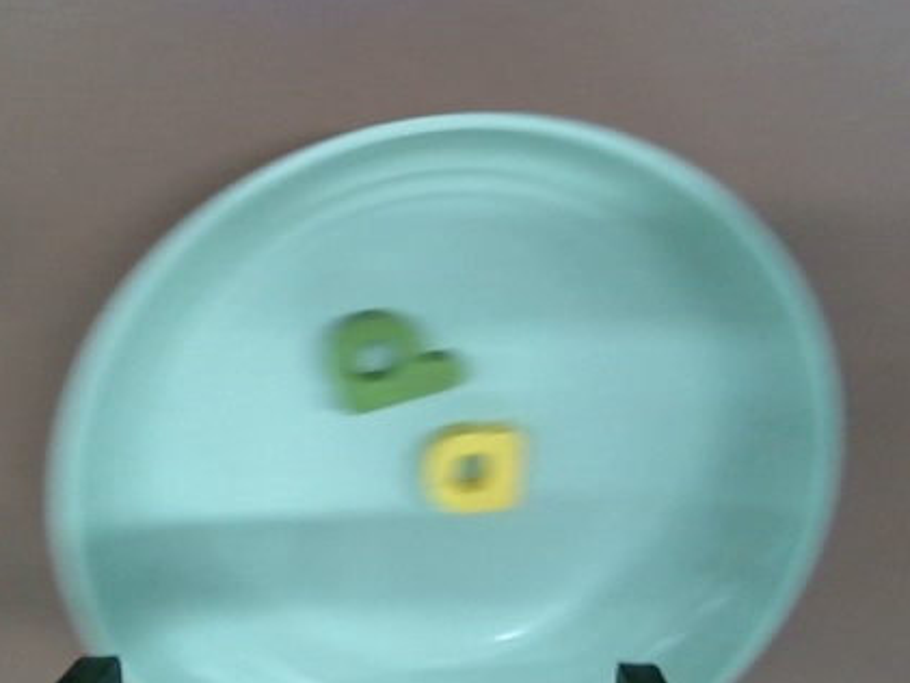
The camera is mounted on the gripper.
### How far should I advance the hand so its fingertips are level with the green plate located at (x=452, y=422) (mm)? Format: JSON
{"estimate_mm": 67}

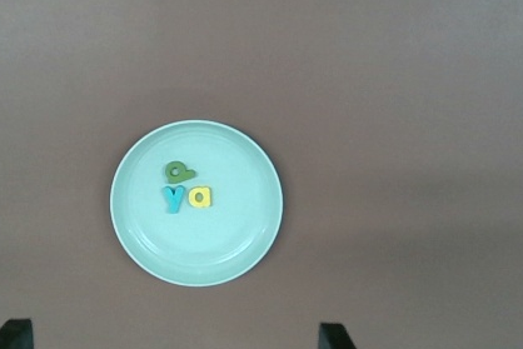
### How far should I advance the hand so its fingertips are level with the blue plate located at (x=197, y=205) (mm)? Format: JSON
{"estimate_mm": 410}

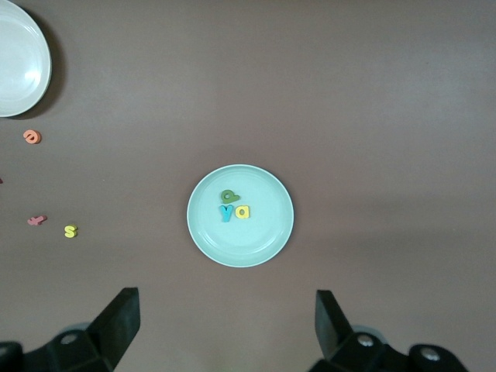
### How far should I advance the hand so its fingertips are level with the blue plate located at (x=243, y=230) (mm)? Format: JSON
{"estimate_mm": 414}

